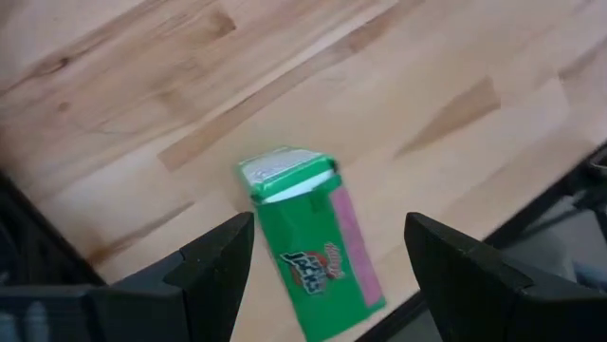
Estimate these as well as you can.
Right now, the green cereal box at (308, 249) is 2.5cm from the gripper tips.
